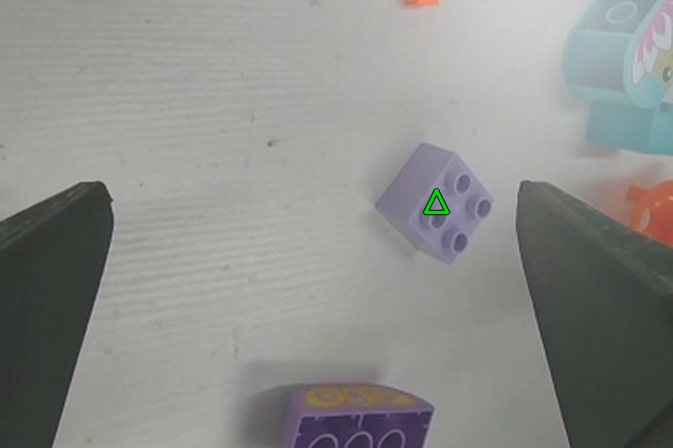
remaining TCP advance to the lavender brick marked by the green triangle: 5 centimeters
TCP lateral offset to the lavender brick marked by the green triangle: 4 centimeters right
